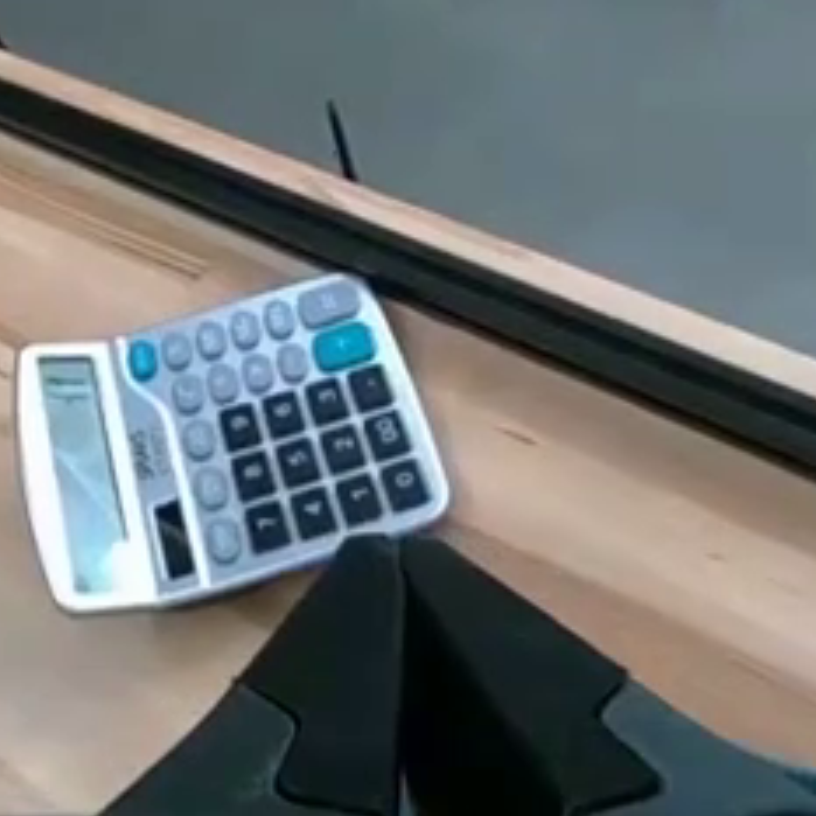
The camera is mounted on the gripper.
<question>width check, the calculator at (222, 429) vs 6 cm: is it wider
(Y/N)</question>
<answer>Y</answer>
